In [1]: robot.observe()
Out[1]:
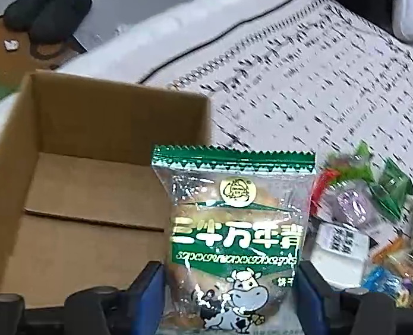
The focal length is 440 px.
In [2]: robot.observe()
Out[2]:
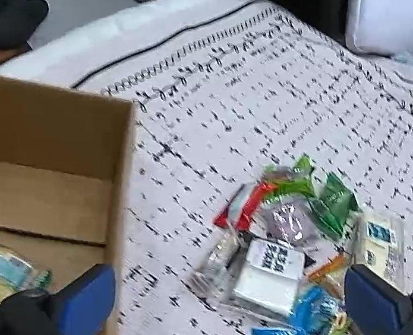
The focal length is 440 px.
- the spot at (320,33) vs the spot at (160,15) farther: spot at (320,33)
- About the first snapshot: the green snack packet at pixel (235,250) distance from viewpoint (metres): 0.133
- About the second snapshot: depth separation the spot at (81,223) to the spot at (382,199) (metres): 0.127
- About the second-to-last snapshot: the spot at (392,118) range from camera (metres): 0.518
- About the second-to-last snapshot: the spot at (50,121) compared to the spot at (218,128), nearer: spot at (50,121)
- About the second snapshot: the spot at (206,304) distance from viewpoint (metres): 0.330
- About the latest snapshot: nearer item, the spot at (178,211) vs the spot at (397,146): spot at (178,211)
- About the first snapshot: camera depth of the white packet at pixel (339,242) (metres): 0.364
